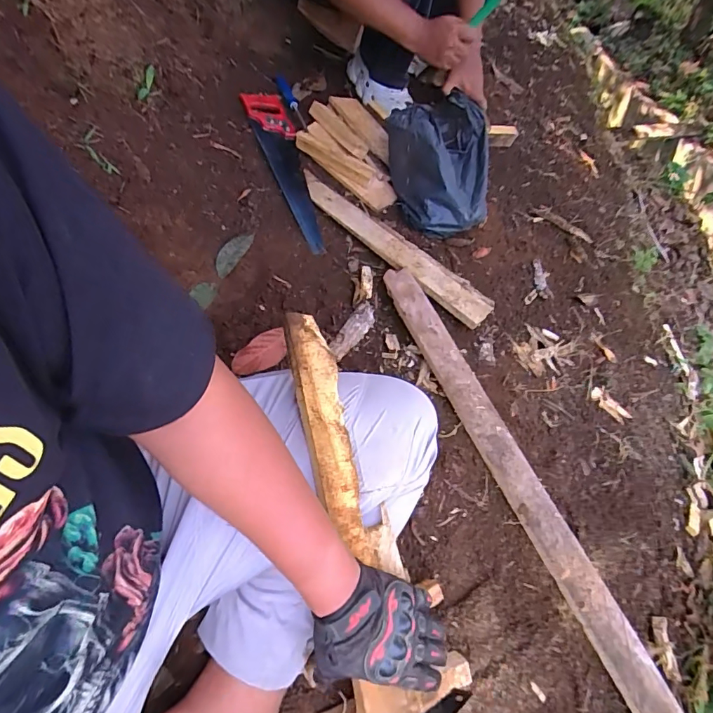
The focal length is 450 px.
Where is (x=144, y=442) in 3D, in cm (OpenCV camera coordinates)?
(-16.9, 6.9, 35.9)

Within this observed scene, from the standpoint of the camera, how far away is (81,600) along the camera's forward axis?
0.962 feet

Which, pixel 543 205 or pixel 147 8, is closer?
pixel 147 8

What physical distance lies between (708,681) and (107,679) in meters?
0.83

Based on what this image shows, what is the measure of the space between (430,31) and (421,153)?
0.26m

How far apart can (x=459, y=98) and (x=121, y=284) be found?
922 mm

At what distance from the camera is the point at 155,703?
517 millimetres

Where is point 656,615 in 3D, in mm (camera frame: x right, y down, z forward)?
(474, 409, 709)

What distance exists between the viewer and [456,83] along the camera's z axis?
1074mm

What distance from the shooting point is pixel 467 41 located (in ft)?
2.95

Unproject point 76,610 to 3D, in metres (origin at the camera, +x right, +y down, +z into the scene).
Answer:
(-0.181, 0.164, 0.289)

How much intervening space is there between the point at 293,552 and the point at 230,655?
208 mm

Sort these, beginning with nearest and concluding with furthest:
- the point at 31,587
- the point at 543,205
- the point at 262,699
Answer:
the point at 31,587, the point at 262,699, the point at 543,205

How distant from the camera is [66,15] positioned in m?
0.75

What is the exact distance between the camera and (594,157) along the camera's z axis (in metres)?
1.41

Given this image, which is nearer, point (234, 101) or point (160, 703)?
point (160, 703)

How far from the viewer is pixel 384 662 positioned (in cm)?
42.2

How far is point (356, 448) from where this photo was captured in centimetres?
52.8

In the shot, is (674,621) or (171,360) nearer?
(171,360)

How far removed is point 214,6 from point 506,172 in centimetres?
81.8

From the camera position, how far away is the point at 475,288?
2.933 feet

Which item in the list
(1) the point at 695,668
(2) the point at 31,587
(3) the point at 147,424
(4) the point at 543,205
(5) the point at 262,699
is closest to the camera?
(2) the point at 31,587

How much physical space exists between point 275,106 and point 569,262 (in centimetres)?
78.9
